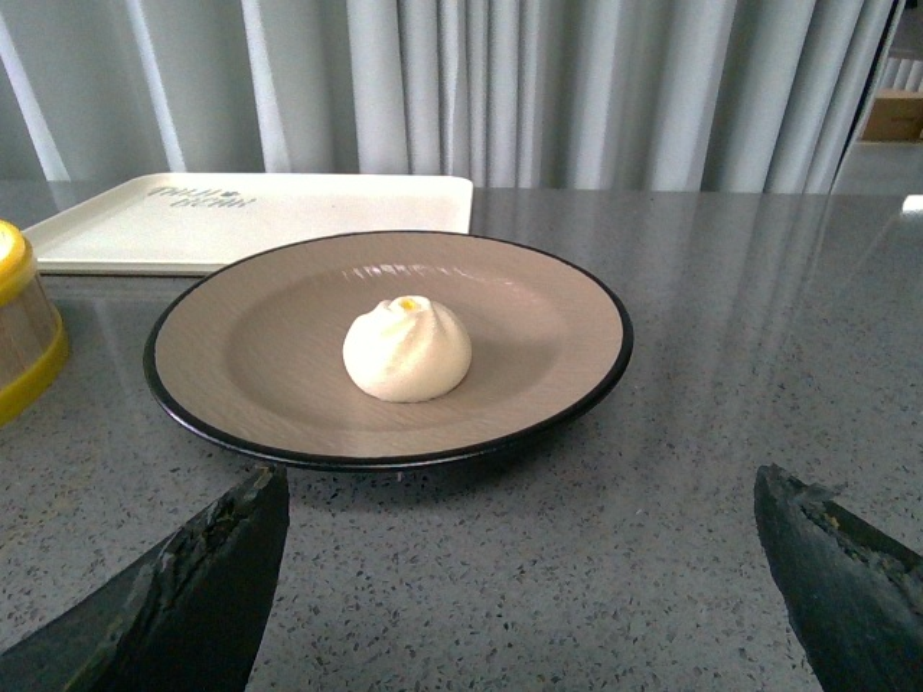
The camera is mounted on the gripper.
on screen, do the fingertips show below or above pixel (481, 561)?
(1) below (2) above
(2)
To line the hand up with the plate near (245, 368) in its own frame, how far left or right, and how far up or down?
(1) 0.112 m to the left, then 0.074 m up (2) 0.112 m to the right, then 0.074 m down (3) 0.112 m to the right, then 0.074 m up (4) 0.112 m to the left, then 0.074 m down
(4)
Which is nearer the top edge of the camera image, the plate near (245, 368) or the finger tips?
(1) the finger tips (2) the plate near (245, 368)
(2)
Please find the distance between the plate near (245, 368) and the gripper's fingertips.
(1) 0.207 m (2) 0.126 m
(1)
